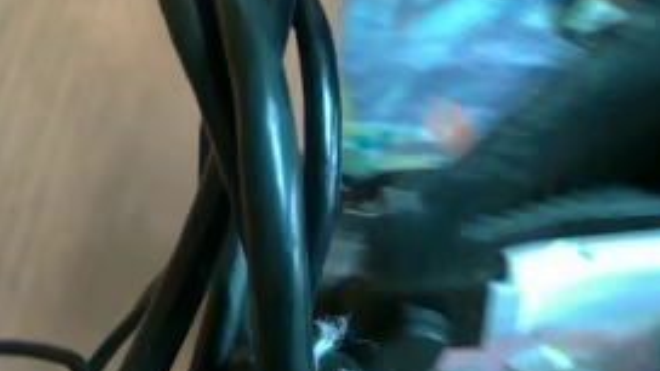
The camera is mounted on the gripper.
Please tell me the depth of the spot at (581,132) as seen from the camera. about 0.113 meters
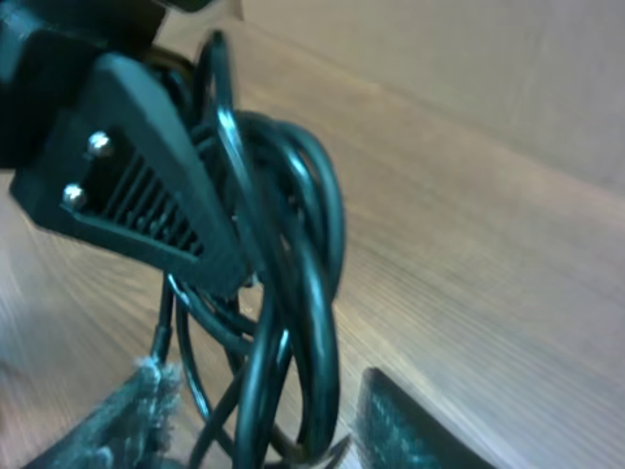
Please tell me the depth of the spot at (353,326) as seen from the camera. about 0.458 meters
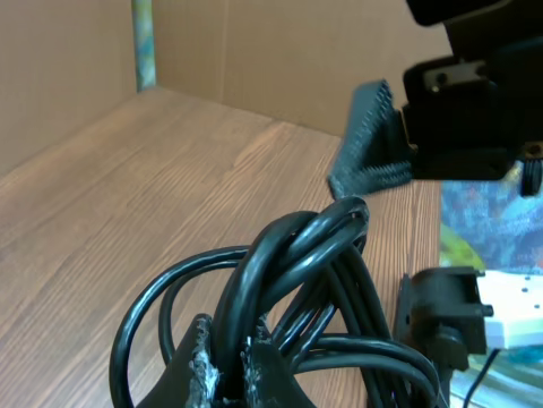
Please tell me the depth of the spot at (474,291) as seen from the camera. about 0.391 meters
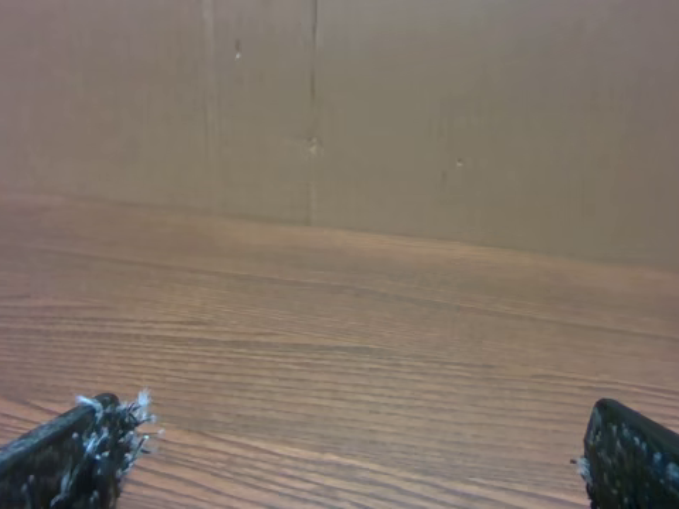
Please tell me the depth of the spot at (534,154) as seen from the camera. about 0.555 meters
